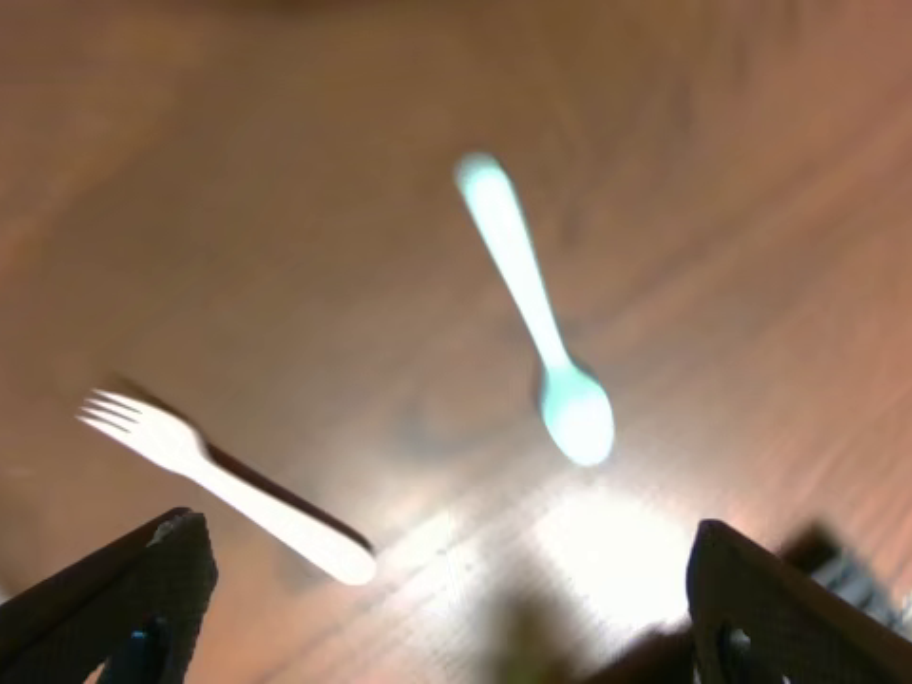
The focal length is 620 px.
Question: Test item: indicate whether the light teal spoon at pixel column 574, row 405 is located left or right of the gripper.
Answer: It's right for the light teal spoon at pixel column 574, row 405.

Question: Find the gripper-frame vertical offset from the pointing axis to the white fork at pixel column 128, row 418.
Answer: The TCP, moving up or down in gripper coordinates to center on the white fork at pixel column 128, row 418, needs to go 94 millimeters down.

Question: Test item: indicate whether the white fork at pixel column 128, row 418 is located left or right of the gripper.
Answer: It's left for the white fork at pixel column 128, row 418.

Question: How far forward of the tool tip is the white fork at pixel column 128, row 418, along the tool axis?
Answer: Around 192 millimeters to go.

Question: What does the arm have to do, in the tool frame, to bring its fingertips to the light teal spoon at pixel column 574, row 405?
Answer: Using the gripper's own axes, the move from the fingertips to the light teal spoon at pixel column 574, row 405 is 66 millimeters to the right, 88 millimeters down and 198 millimeters forward.

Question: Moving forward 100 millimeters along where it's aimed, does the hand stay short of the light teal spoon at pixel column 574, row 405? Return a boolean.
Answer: True

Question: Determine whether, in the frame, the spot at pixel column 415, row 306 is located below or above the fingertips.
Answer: The spot at pixel column 415, row 306 appears above the fingertips in the frame.

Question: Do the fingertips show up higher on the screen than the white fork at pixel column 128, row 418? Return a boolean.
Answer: False.

